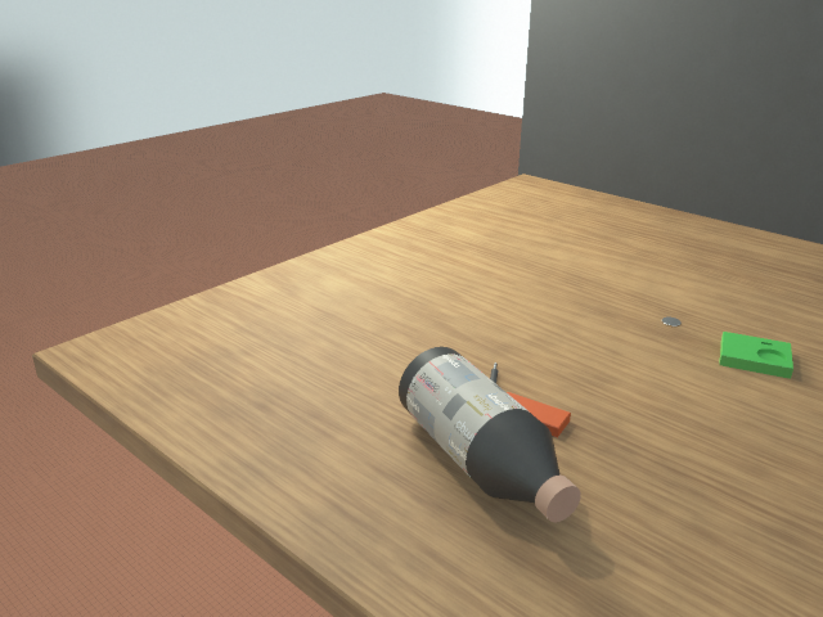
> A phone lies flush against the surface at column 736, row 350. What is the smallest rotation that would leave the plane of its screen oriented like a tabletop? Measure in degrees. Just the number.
1
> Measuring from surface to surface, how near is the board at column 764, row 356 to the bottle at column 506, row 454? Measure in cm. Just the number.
26.6
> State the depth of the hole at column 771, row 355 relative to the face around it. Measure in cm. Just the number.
0.5
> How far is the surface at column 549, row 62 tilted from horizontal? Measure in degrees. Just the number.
90
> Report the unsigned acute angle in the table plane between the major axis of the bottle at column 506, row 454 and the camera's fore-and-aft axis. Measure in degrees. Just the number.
29
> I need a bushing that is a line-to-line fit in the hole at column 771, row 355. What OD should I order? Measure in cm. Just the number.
2.8
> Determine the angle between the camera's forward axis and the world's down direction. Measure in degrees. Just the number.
63
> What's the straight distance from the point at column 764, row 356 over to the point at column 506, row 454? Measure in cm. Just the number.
36.8
